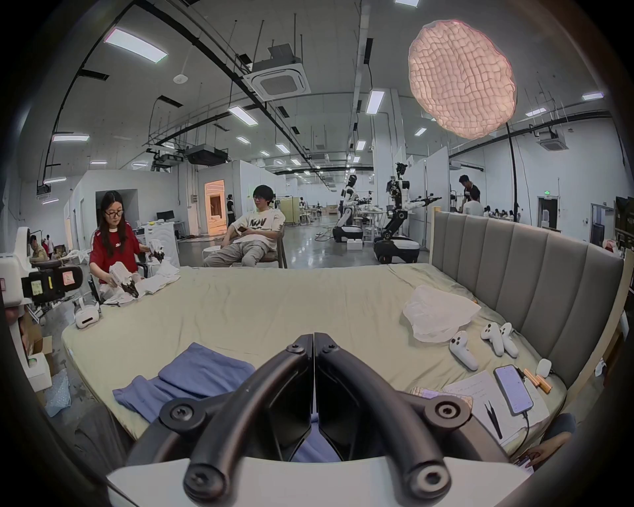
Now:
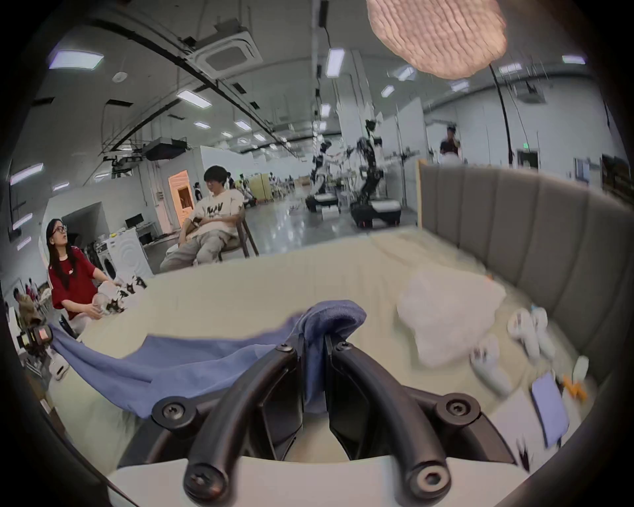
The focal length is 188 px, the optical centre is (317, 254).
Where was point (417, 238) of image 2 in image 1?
[425, 271]
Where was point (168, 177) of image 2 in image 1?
[205, 183]
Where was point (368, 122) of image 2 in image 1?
[399, 164]
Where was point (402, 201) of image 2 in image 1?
[422, 242]
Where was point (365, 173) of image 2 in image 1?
[391, 212]
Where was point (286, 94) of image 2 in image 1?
[326, 124]
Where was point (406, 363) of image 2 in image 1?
[405, 343]
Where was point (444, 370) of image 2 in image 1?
[430, 348]
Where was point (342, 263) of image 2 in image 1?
[366, 282]
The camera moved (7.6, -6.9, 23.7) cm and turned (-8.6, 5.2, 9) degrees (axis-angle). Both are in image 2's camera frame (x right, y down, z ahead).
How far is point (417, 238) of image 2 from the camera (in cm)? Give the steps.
In image 1: (425, 271)
Lens distortion: too large to triangulate
Estimated depth ≈ 79.6 cm
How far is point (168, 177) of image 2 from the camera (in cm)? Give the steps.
In image 1: (205, 183)
Lens distortion: too large to triangulate
Estimated depth ≈ 547.2 cm
